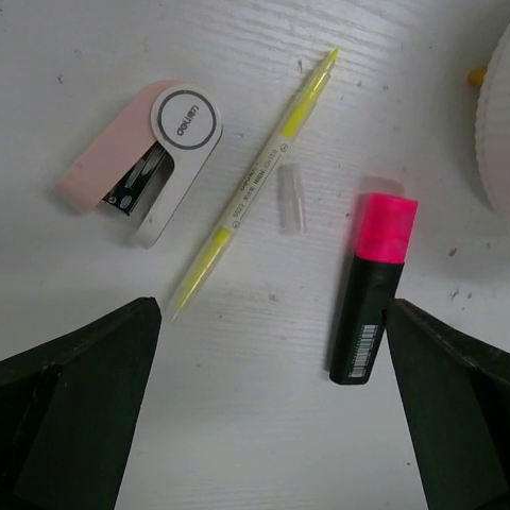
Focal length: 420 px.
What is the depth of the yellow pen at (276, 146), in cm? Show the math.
Physical size: about 14.6 cm
Opposite edges: (170, 316), (338, 49)
Size in pixels = sqrt((338 - 170)^2 + (316 - 49)^2) = 315 px
Depth = focal length * physical size / size in pixels = 420 * 14.6 / 315 = 19.5 cm
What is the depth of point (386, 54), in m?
0.195
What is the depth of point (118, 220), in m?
0.182
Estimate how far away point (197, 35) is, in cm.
17.0
